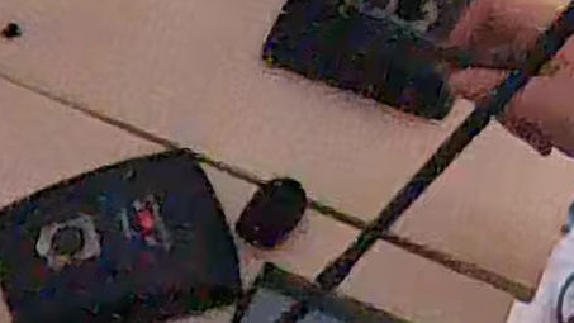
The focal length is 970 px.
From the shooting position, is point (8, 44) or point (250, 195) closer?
point (250, 195)

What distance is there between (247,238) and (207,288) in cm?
4.0

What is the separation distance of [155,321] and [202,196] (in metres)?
0.080

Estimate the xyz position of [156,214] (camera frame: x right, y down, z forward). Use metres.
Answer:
(-0.078, 0.032, 0.585)

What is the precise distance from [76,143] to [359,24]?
0.660 feet

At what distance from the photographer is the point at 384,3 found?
2.049ft

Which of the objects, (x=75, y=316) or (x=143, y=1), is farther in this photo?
(x=143, y=1)

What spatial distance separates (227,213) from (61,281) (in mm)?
107

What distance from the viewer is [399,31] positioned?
0.627m

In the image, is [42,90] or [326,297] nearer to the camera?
[326,297]

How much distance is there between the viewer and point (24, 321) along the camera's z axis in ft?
1.877

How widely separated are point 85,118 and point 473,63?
27.8 centimetres

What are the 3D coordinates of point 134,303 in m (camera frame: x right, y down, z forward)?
(-0.090, 0.084, 0.576)

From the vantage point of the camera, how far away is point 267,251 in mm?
592

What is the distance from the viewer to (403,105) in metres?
0.652

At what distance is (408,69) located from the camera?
638 millimetres

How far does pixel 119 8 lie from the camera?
0.692m

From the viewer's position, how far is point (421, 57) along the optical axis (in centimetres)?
63.0

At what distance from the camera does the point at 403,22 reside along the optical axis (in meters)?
0.625

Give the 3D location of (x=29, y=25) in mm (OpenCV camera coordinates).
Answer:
(-181, -96, 684)

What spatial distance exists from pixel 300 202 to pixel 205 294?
0.085m
